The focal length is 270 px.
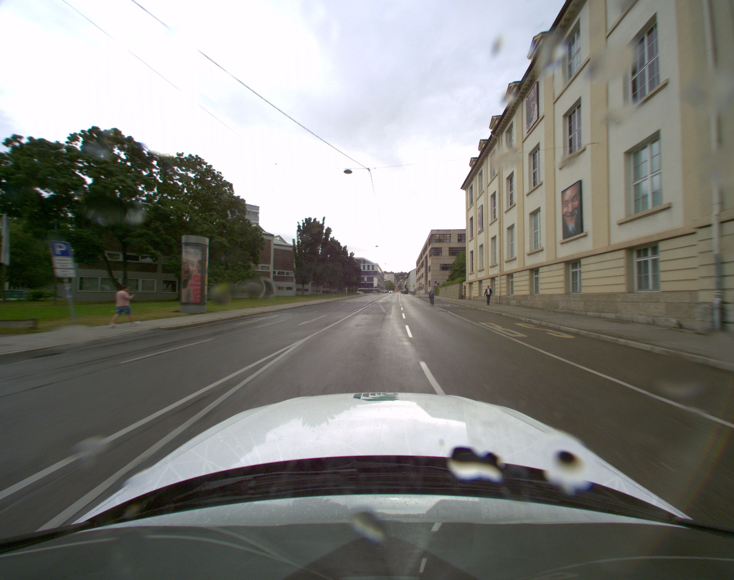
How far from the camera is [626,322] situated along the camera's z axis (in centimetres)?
1143

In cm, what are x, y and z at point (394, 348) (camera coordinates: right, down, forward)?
(58, 153, 709)

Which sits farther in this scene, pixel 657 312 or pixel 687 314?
pixel 657 312

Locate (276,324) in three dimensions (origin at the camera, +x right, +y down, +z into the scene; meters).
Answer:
(-4.44, 1.67, 12.77)

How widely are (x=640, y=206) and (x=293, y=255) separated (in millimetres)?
49602

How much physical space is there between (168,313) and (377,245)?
3000 cm

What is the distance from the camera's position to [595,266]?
14194mm

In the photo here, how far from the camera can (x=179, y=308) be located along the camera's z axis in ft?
59.5

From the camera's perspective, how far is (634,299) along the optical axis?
11703mm

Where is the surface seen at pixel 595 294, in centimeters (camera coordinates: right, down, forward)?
(1147, 30, 1407)

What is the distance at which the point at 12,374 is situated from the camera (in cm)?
547

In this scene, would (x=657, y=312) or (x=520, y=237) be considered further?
(x=520, y=237)

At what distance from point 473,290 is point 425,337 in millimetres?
30815

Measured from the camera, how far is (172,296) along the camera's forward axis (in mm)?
35280

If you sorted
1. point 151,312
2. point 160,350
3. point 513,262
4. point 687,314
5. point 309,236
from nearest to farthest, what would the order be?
1. point 160,350
2. point 687,314
3. point 151,312
4. point 513,262
5. point 309,236

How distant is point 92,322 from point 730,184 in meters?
22.8

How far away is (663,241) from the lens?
10528 mm

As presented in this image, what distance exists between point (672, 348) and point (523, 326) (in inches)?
210

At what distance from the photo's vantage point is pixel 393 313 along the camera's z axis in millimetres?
17792

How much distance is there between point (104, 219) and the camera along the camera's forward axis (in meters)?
23.4

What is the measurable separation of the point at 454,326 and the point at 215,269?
86.4 ft

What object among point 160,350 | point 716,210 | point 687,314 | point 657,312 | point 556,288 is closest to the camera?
point 160,350

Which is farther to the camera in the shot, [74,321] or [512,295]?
[512,295]
